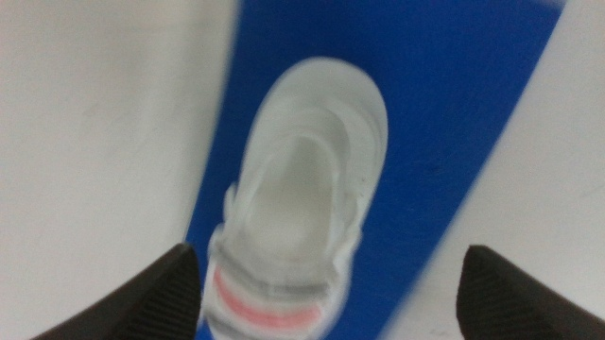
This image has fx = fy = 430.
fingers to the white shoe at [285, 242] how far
I estimate 0.058 meters.
